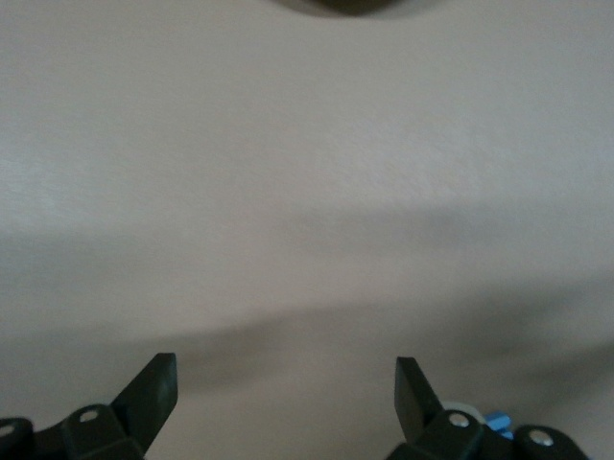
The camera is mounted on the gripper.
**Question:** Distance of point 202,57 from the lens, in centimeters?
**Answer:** Roughly 22.6 cm.

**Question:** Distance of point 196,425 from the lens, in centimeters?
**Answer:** Roughly 24.1 cm.

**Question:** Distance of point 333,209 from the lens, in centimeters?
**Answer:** Roughly 24.7 cm.

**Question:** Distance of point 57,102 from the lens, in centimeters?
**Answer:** Roughly 21.3 cm.

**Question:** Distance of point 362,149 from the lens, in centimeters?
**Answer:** Roughly 24.8 cm.

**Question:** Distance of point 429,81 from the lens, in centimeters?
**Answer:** Roughly 25.3 cm.

